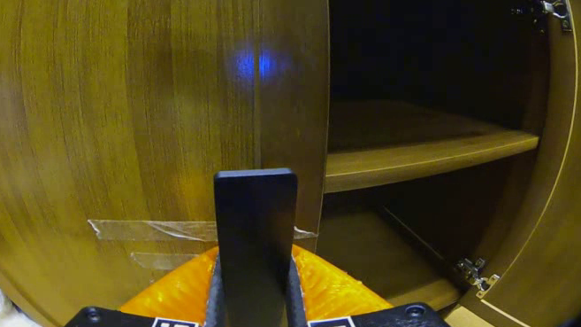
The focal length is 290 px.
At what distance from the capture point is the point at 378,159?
0.562 ft

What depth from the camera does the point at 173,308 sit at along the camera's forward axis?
0.278 feet

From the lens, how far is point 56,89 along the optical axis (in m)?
0.10

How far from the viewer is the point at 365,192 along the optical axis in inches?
24.93

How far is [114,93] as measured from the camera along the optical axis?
10.5cm

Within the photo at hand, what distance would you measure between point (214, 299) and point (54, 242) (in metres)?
0.12

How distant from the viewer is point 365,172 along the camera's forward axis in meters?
0.15

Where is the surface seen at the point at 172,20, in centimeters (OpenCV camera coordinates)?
(-5.0, -6.8, 9.8)

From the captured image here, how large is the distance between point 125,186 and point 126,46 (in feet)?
0.26

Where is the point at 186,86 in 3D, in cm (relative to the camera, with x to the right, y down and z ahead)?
(-4.6, -3.7, 11.3)

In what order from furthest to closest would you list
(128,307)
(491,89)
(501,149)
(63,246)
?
(491,89) > (501,149) > (63,246) > (128,307)

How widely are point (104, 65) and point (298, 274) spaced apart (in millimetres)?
136

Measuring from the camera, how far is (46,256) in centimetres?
13.2

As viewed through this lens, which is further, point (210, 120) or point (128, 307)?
point (210, 120)

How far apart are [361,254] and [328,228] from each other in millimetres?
98

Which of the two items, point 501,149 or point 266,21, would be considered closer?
point 266,21

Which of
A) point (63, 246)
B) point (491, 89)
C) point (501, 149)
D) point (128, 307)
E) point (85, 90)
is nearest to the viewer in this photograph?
point (128, 307)

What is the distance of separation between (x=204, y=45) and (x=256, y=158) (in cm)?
6.4

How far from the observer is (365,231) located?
538 mm

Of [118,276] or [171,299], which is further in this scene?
[118,276]

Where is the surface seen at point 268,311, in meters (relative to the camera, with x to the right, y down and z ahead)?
(-0.009, 0.092, 0.135)

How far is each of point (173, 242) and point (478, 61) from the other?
0.39m

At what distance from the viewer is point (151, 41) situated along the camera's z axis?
100mm
